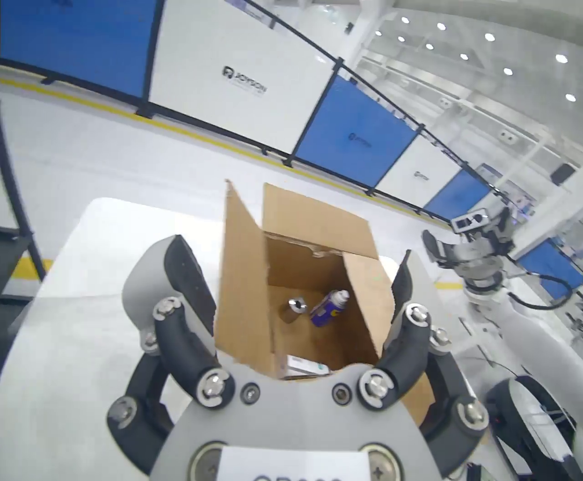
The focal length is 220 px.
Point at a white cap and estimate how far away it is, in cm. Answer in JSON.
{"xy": [341, 296], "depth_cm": 44.8}
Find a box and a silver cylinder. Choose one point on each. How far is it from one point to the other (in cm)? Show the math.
Box: pixel (315, 255), depth ≈ 45.0 cm
Silver cylinder: pixel (294, 309), depth ≈ 44.5 cm
Difference across the image ≈ 11.9 cm
Depth difference = 45.0 − 44.5 = 0.5 cm
Straight-line distance = √(difference across the image² + depth difference²) = √(11.9² + 0.5²) = 11.9 cm
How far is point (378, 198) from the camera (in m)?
3.657
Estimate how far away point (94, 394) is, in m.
0.261
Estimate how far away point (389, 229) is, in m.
2.934
